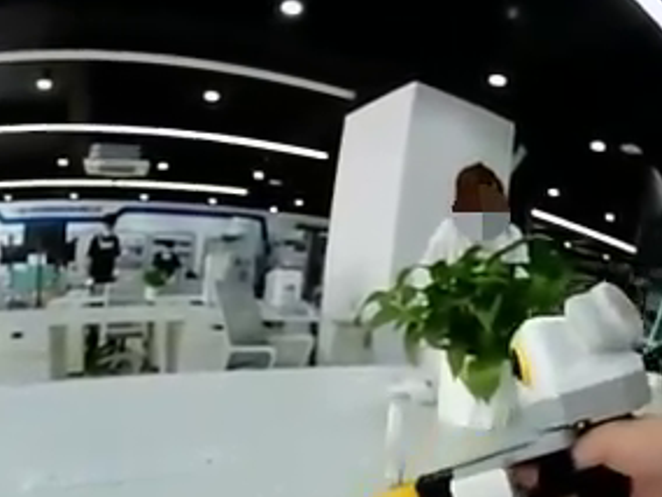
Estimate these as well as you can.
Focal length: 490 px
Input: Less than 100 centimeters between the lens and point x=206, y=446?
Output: Yes
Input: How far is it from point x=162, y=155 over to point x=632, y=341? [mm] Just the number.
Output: 5958
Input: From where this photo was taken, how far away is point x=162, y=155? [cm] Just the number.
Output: 562.1
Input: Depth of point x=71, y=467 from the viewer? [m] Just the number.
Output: 0.511
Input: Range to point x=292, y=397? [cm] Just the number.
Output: 92.7
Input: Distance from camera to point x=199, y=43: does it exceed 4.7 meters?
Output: No
